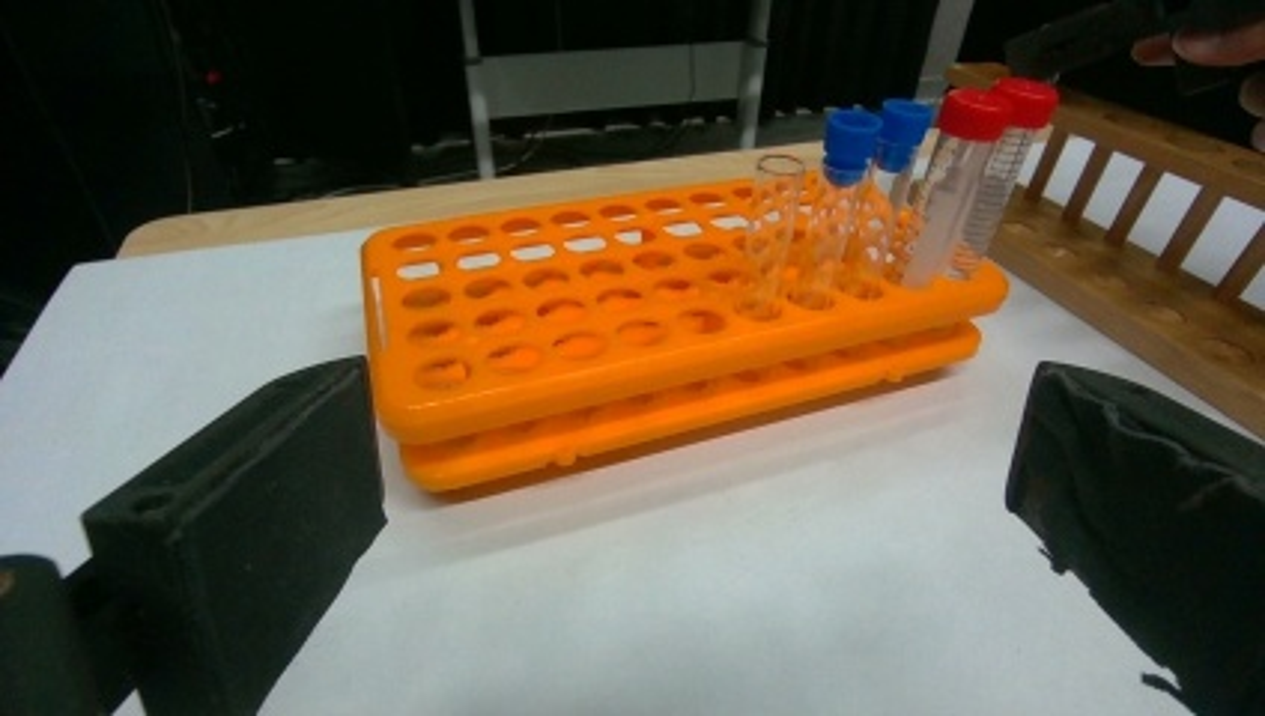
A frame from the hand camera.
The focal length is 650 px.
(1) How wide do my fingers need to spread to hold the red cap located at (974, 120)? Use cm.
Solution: About 2.0 cm.
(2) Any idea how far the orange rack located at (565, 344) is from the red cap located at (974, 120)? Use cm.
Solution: About 15.0 cm.
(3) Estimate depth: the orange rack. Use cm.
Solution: About 22.1 cm.
